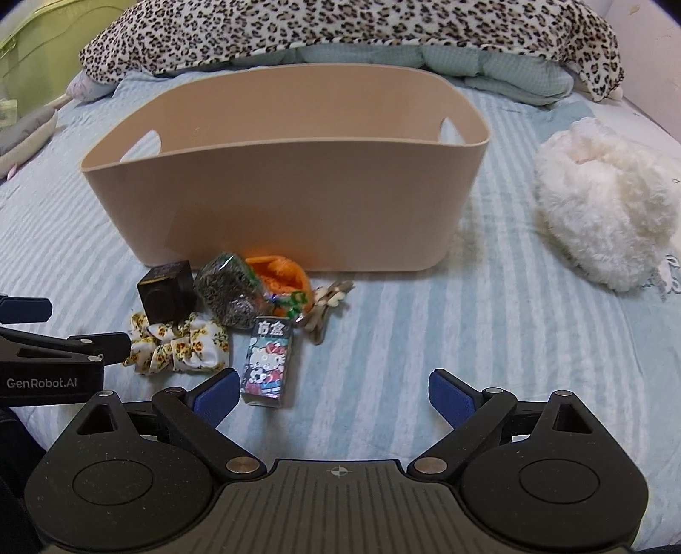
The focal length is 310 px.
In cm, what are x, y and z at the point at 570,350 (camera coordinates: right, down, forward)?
(18.1, 3.9, 19.9)

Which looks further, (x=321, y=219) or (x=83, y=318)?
(x=83, y=318)

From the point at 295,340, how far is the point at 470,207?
215 millimetres

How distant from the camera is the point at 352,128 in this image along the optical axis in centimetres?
31.2

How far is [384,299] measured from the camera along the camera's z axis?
0.751 ft

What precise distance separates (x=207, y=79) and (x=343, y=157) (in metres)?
0.247

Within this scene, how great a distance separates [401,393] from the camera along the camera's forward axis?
188 millimetres

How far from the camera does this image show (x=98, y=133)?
0.445 metres

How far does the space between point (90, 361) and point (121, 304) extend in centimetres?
13.3

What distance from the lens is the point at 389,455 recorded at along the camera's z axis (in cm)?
16.7

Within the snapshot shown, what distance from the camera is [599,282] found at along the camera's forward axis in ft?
0.778

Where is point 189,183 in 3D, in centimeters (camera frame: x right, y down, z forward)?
(-8.6, -6.7, 16.1)

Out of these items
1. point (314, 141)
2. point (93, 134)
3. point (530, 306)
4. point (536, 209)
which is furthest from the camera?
point (93, 134)

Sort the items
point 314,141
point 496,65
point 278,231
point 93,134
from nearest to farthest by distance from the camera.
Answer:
point 314,141 < point 278,231 < point 93,134 < point 496,65

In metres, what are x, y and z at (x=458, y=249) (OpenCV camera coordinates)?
(0.102, -0.043, 0.257)

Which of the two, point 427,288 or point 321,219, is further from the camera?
point 427,288

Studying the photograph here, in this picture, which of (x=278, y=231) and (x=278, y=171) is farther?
(x=278, y=231)

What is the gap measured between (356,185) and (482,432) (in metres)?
0.138

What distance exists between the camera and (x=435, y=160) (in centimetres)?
15.0

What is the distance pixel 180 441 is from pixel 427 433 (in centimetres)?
14.8

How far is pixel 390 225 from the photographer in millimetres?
192

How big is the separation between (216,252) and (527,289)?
0.246 metres

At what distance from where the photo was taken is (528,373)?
0.628 feet
